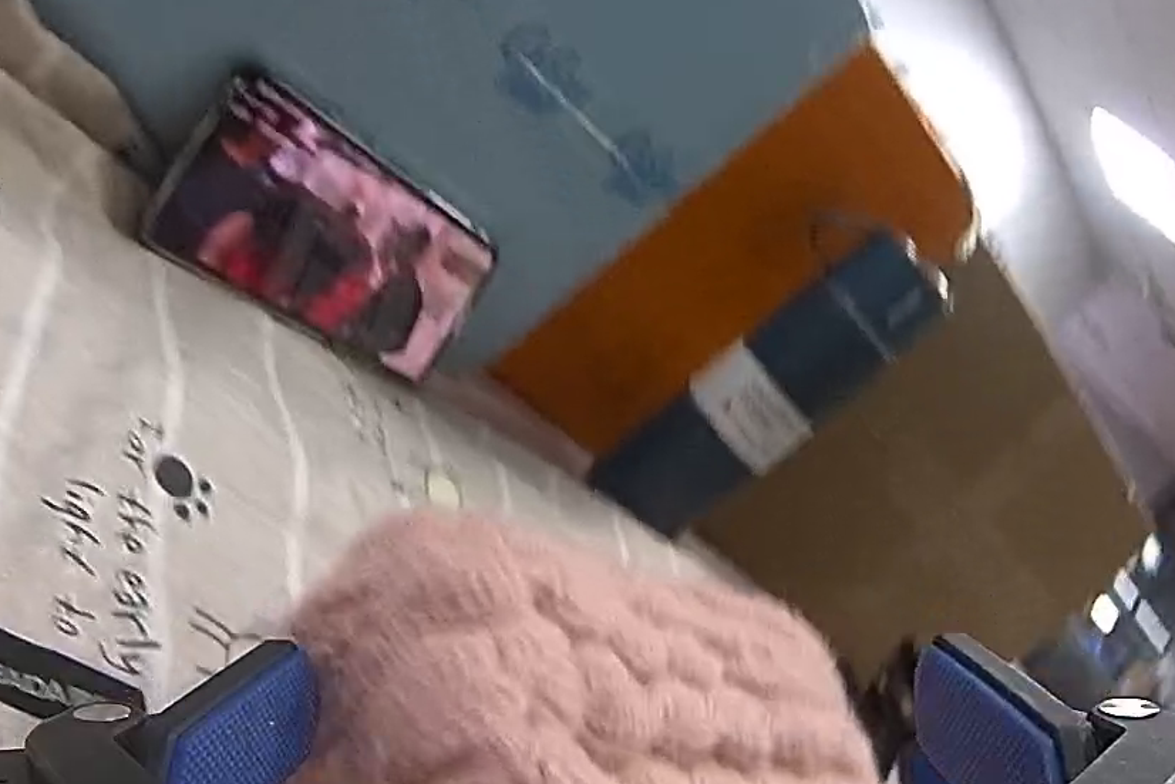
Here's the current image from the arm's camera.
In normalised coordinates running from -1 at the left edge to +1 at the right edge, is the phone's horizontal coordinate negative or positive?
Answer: negative
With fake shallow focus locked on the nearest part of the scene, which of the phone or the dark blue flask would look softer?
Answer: the dark blue flask
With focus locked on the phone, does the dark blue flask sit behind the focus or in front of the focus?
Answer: behind the focus
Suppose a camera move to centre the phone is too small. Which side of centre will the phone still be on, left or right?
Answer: left
